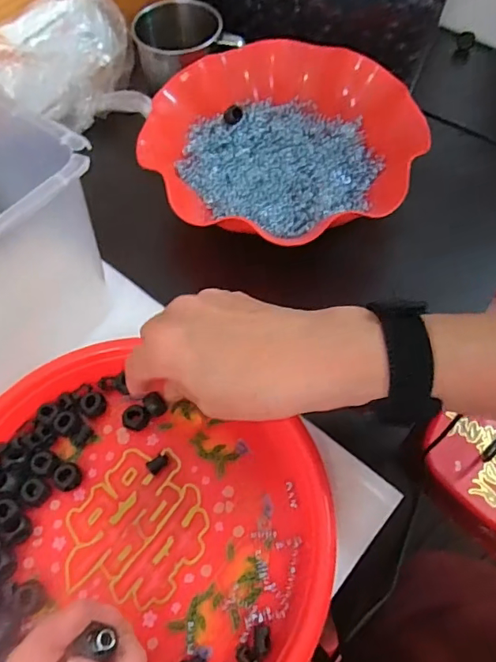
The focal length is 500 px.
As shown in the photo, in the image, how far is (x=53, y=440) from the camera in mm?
337

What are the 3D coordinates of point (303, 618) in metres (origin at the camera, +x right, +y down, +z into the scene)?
(0.030, 0.155, 0.268)

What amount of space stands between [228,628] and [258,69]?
1.494 feet

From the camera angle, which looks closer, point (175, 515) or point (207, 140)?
point (175, 515)

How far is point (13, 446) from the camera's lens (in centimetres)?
33.5

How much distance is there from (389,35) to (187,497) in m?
0.428

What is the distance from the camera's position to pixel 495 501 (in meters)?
0.594

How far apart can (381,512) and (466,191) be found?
43.1cm

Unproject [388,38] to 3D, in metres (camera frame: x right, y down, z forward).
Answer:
(0.127, -0.265, 0.451)

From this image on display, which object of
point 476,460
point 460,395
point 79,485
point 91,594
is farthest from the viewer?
point 476,460

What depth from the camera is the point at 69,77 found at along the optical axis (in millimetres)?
467

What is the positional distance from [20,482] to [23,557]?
45 millimetres

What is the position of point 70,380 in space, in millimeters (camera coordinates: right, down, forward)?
(-126, 35, 354)

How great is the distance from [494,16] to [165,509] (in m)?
0.632

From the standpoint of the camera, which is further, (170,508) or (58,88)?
(58,88)

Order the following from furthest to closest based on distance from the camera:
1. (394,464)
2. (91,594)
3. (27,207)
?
(394,464), (91,594), (27,207)

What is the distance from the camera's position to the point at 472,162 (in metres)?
0.579

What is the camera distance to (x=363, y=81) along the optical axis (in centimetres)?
45.7

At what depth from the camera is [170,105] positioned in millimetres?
443

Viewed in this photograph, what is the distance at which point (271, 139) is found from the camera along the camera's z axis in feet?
1.538

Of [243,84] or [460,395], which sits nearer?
[460,395]

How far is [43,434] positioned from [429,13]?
45.6cm

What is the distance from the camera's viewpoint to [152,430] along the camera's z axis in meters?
0.341
